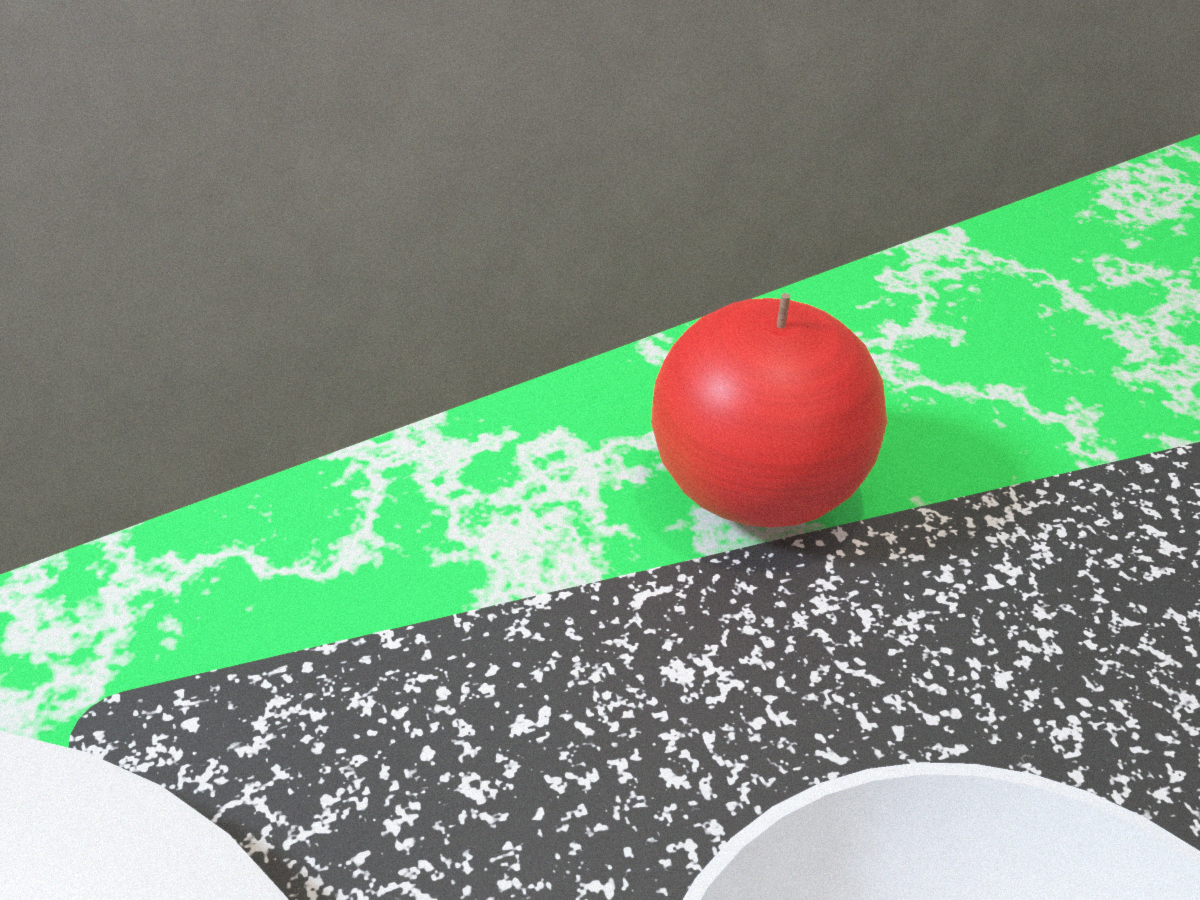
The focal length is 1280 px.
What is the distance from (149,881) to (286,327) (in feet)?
1.829

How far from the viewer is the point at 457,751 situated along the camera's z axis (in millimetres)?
323

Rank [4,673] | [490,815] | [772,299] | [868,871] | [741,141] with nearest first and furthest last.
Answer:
[868,871] → [490,815] → [4,673] → [772,299] → [741,141]

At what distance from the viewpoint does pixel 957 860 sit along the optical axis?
280 mm

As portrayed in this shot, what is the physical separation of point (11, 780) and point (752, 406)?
203 millimetres

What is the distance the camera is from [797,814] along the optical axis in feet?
0.881

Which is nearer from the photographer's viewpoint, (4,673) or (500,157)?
(4,673)

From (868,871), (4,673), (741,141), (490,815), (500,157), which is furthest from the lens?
(741,141)

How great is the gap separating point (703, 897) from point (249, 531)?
19.0 centimetres

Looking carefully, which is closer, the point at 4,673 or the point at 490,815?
the point at 490,815

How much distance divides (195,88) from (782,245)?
0.497 m

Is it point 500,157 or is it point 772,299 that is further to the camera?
point 500,157

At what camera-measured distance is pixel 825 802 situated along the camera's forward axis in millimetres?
271

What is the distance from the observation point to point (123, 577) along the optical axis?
365 millimetres

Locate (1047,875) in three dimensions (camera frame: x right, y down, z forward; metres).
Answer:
(0.097, 0.092, 0.277)

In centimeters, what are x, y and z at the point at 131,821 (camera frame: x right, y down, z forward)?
(-10.5, 8.3, 28.6)

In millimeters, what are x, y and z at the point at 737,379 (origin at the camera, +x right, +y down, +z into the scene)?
(37, -19, 347)

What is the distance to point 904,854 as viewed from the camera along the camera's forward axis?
10.99 inches

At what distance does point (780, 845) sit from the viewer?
26.8 cm

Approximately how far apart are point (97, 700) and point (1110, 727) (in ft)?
0.869

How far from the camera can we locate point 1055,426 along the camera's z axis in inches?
16.86

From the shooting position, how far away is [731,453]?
34.8 centimetres
